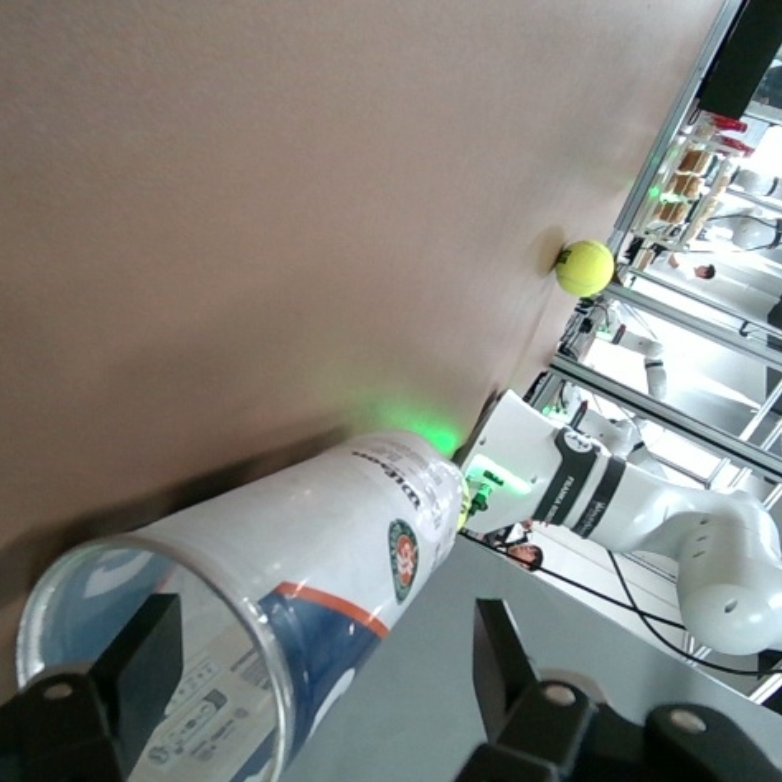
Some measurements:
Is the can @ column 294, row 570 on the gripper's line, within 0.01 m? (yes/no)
No
